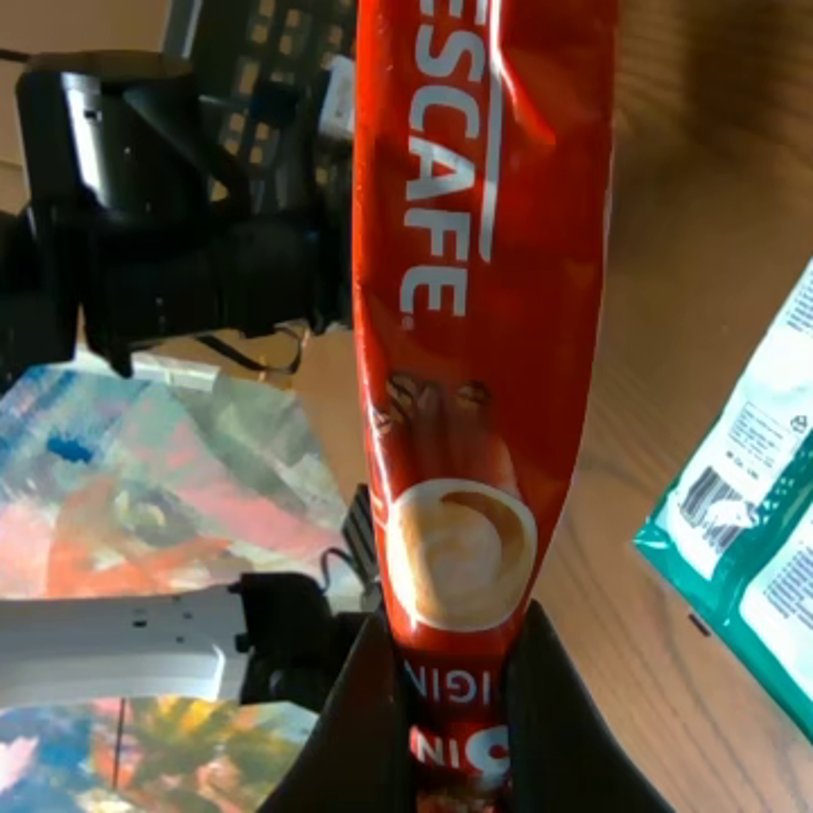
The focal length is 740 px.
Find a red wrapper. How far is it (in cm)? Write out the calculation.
Location: (484, 71)
Opposite edges: (363, 393), (586, 398)
Span in pixels = sqrt((586 - 363)^2 + (398 - 393)^2) = 223 px
Real span: about 2.4 cm
Depth = focal length * real span / span in pixels = 740 * 2.4 / 223 = 8.0 cm
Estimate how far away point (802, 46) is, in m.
0.379
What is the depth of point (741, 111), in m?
0.408
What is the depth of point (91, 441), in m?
1.377
